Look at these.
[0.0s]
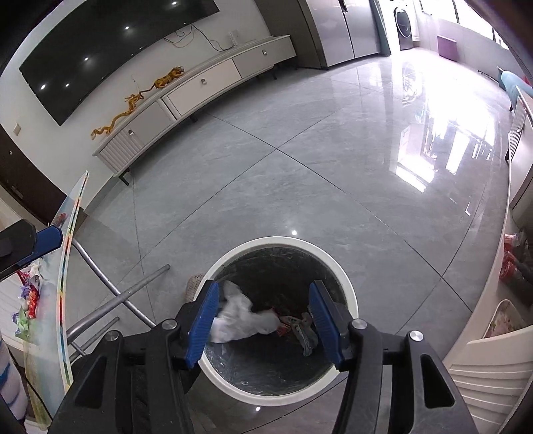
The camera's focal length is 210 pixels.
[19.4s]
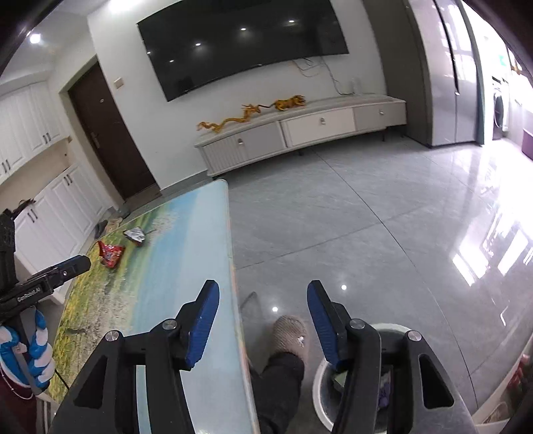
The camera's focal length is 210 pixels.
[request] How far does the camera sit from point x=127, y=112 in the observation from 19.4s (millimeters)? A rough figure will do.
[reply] 1284 mm
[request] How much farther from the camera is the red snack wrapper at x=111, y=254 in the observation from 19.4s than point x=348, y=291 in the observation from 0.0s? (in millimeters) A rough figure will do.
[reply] 183 mm
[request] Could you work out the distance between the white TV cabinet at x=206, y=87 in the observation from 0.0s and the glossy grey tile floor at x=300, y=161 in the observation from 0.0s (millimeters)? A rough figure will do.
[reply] 1058 mm
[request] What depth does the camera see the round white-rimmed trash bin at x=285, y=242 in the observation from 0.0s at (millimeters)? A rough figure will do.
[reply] 308 mm
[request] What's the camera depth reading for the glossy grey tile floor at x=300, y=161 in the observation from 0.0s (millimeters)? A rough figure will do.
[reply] 771 mm
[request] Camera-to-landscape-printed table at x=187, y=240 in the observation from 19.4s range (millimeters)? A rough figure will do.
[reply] 394 mm
